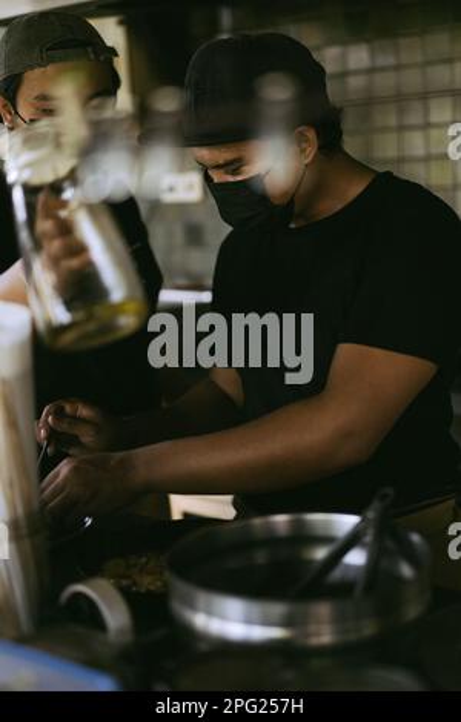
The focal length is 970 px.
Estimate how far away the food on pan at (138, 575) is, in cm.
158.9
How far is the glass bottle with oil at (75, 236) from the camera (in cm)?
110.4
